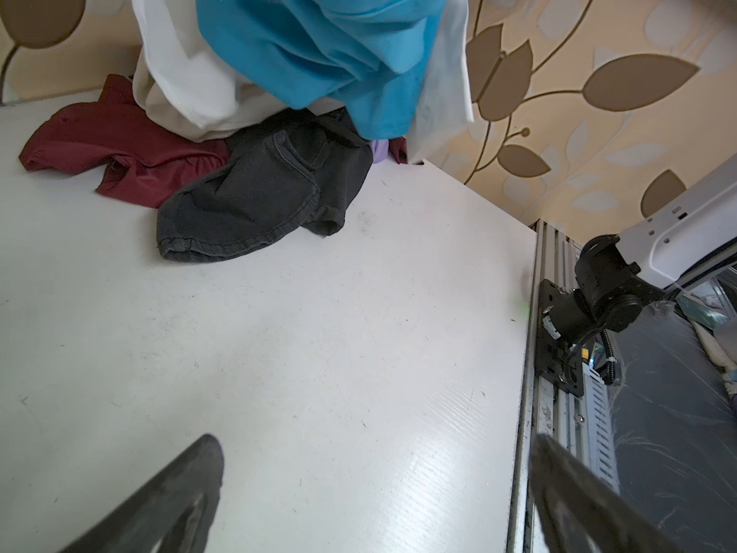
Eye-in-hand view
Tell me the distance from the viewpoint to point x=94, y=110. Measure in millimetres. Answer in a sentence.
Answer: The distance between the lens and point x=94, y=110 is 362 mm.
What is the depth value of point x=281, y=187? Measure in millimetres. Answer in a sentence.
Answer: The scene depth at point x=281, y=187 is 382 mm.
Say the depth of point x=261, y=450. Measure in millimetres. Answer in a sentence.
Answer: The range from the camera to point x=261, y=450 is 256 mm.
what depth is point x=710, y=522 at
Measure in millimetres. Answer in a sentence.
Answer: From the lens, point x=710, y=522 is about 359 mm away.
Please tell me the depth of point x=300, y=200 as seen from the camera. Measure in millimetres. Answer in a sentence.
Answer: The estimated depth of point x=300, y=200 from the camera is 393 mm.
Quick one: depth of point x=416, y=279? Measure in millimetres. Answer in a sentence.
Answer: Along the camera's viewing axis, point x=416, y=279 is 435 mm out.
